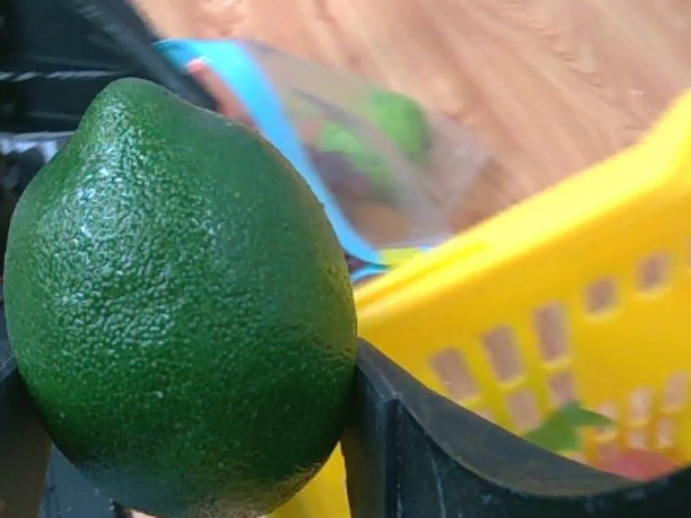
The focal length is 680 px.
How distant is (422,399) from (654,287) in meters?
0.127

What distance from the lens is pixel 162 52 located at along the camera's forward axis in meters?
0.227

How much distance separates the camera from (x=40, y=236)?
3.88 inches

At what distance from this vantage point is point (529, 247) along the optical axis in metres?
0.172

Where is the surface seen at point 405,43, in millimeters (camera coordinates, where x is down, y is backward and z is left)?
(-167, -539, -44)

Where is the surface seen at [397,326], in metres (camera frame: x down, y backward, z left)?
(0.017, -0.176, -0.012)

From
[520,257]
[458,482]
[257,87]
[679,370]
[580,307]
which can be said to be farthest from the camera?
[679,370]

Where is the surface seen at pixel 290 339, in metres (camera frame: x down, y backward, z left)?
(0.012, -0.105, 0.009)

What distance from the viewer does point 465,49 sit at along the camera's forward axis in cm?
52.1

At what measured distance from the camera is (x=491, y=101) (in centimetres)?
49.4

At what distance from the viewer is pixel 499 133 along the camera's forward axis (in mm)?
481

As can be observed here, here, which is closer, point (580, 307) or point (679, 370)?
point (580, 307)

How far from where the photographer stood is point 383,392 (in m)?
0.108

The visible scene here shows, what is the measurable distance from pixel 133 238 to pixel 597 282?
0.459ft

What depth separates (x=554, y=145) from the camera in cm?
46.6

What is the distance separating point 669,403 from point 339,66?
36.0 cm

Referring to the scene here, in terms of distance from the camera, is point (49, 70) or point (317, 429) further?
point (49, 70)

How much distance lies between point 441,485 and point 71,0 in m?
0.189

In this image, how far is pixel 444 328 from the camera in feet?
0.603

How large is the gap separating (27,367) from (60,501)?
14.58 inches

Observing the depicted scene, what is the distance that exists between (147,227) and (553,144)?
0.411m

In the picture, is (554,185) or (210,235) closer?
(210,235)

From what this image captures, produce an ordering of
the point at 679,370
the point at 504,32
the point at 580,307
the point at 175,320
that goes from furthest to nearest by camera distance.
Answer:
the point at 504,32 → the point at 679,370 → the point at 580,307 → the point at 175,320
